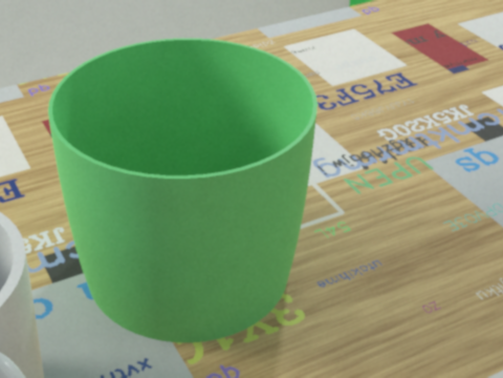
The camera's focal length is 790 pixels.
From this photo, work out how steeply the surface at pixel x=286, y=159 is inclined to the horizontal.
90°

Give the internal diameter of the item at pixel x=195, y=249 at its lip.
5.0 inches

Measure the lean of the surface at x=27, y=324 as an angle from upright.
2°

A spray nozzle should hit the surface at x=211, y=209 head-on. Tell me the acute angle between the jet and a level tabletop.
1°

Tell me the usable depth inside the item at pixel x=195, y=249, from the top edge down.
4.1 inches

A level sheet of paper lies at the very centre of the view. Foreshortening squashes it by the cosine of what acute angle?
53°

